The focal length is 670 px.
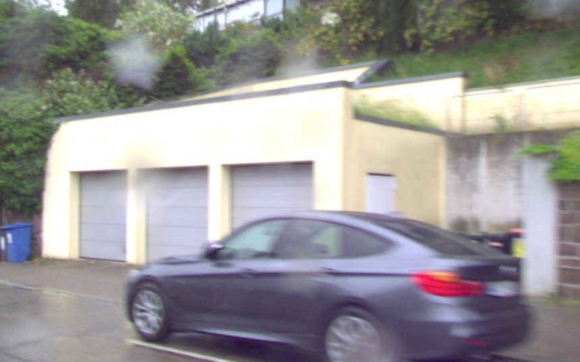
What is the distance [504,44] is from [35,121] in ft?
43.4

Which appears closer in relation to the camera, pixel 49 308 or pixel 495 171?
pixel 495 171

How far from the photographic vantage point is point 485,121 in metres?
16.0

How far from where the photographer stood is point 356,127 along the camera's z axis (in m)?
12.8

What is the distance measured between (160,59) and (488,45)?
9.92m

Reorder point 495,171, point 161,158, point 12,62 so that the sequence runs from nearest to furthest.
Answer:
point 495,171 < point 161,158 < point 12,62

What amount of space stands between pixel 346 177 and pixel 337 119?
107cm

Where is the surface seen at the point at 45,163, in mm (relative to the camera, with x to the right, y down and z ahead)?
(-6824, -488, 18929)

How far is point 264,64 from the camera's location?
23.9 m

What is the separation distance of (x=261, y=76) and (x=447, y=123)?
9.07 metres

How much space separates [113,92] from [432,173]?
9875 mm

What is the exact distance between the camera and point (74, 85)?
1940cm

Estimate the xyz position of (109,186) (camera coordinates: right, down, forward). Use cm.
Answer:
(-471, 13, 1760)

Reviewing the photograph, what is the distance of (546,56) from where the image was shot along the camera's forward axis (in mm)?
16356

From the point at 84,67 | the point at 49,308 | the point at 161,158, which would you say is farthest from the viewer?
the point at 84,67

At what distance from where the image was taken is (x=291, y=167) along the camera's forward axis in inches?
534

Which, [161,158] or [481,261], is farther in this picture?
[161,158]

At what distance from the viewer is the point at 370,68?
18.3 metres

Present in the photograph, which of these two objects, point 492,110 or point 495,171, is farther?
point 492,110

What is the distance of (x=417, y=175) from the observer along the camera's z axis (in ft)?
47.7

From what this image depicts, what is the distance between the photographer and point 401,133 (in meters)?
14.0

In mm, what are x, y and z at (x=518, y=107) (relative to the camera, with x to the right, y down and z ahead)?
(5318, -1661, 15416)

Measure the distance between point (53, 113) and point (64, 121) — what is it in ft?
3.11
